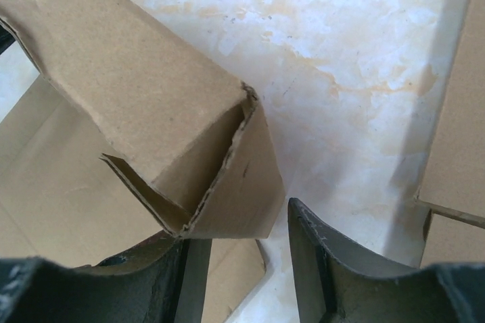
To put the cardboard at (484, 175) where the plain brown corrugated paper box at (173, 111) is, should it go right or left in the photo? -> Left
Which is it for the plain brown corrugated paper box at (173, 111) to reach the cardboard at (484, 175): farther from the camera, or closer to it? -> Farther
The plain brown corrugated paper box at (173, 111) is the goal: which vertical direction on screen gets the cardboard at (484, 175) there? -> Up
